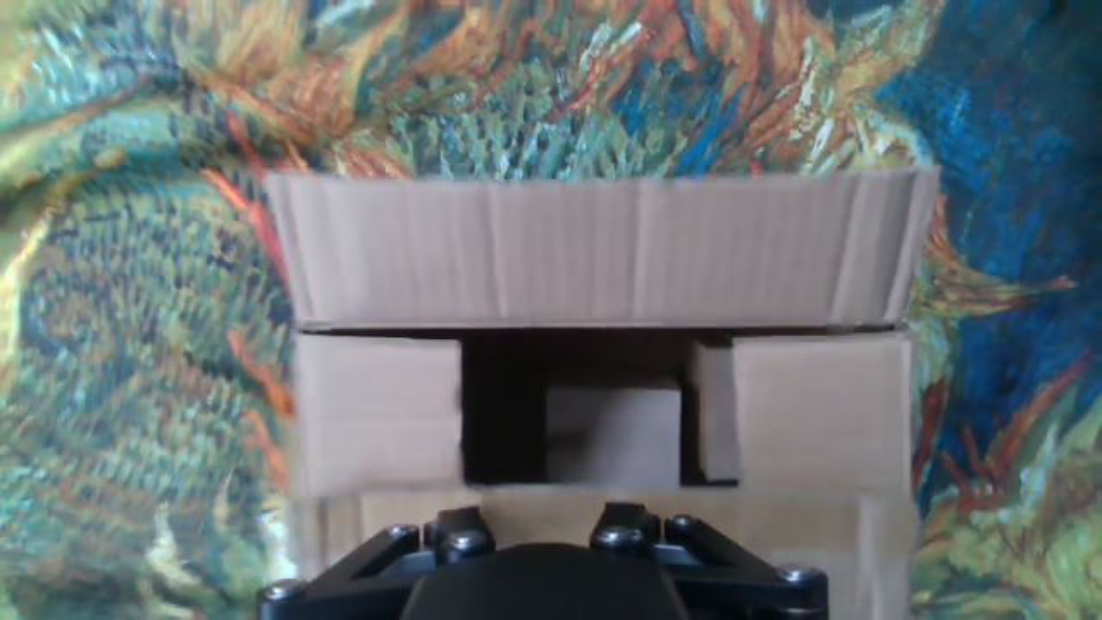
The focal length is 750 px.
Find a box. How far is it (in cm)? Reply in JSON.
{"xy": [720, 286], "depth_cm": 23.3}
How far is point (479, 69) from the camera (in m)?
0.38
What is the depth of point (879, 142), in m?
0.38
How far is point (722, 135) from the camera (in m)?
0.38
